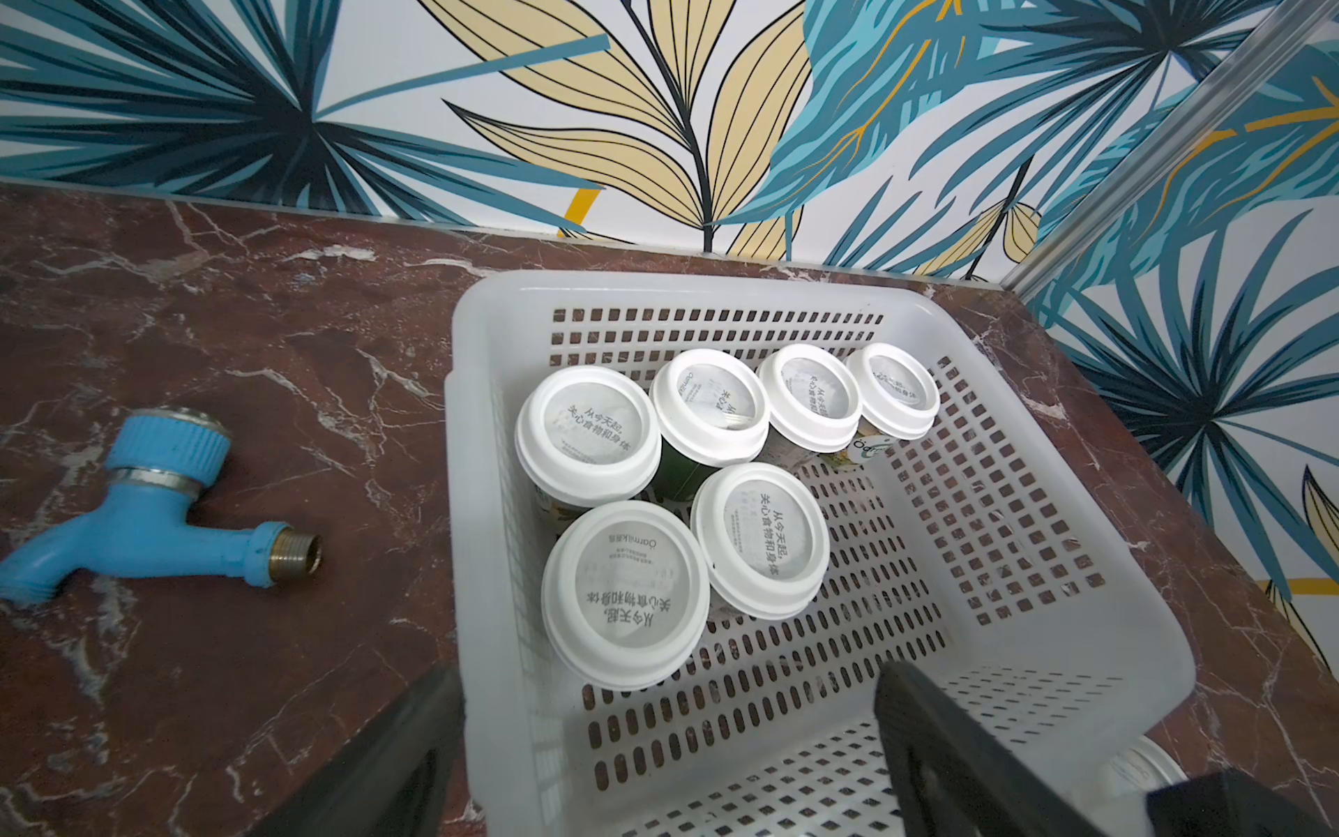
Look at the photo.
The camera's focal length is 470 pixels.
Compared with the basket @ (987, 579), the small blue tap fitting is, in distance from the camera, closer.
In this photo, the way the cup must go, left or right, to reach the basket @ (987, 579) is right.
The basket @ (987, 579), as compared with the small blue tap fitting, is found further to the right in the image.
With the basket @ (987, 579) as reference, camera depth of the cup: closer.
